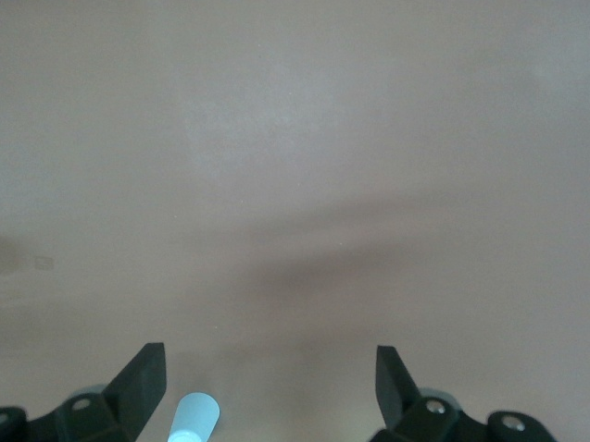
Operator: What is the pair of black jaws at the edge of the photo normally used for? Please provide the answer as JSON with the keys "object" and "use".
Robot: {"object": "gripper jaws", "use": "grasping and holding objects"}
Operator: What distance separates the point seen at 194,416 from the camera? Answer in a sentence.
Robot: The distance between the lens and the point seen at 194,416 is 57.8 cm.
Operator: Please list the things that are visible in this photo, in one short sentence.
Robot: Two black gripper fingers, a light blue rounded object and a plain greyish-beige surface are visible.
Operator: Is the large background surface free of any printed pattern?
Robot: Yes, it is plain.
